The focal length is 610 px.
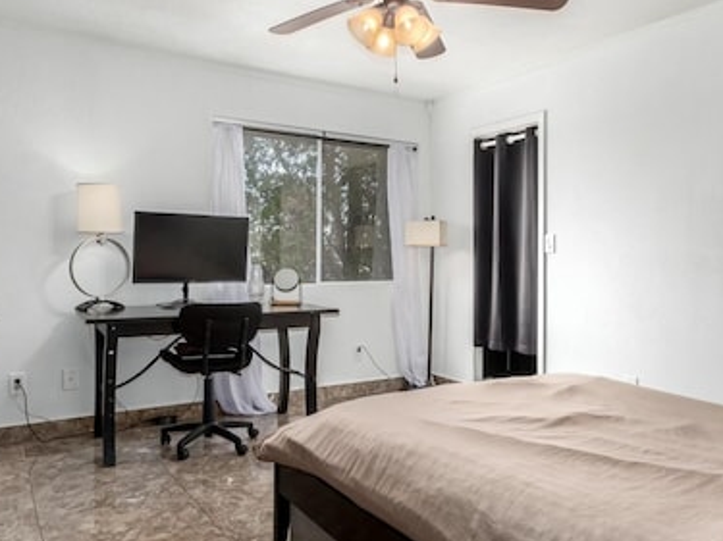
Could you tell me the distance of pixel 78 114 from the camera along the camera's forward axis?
3.73 m

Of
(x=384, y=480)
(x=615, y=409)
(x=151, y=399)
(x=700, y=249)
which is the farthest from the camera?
(x=151, y=399)

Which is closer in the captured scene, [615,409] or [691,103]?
[615,409]

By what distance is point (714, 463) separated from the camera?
5.36ft

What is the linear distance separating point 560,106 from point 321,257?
203cm

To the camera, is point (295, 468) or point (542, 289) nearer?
point (295, 468)

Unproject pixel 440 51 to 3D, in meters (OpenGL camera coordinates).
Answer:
(0.35, 0.99, -2.74)

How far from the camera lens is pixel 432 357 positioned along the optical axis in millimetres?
5288

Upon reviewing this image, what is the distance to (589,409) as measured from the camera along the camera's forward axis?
2147mm

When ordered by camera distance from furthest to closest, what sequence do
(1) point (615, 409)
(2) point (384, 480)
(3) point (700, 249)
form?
(3) point (700, 249) > (1) point (615, 409) > (2) point (384, 480)

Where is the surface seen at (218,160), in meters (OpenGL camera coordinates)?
(-0.99, 0.77, -4.21)

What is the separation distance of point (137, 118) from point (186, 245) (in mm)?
906

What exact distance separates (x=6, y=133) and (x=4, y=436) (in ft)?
5.82

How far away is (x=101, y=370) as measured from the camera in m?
3.68

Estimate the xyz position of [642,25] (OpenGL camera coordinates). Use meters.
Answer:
(1.62, 1.42, -3.57)

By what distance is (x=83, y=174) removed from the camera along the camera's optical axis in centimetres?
376

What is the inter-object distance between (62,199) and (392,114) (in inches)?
104

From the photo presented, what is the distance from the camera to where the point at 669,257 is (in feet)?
11.6

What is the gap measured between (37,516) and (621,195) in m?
3.55

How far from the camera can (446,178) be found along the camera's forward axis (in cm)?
515

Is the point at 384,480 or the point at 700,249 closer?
the point at 384,480

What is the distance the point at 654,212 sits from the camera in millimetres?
3600

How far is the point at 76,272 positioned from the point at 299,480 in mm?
2306
